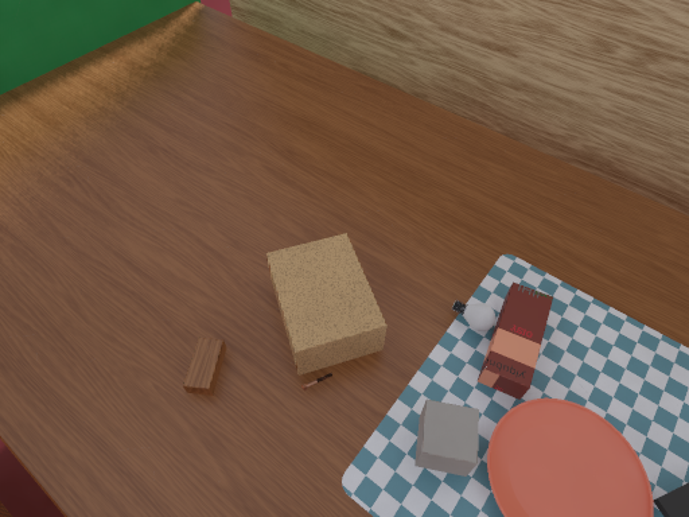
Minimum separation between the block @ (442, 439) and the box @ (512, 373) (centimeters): 4.6
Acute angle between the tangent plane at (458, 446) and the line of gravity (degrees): 90
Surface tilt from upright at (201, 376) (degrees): 90
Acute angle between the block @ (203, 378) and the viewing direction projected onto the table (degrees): 6
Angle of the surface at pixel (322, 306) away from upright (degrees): 90
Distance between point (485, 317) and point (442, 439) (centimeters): 14.5
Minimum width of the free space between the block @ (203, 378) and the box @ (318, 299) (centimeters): 6.4
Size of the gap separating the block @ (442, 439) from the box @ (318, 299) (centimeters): 7.7
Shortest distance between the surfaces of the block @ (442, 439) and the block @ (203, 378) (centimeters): 20.2
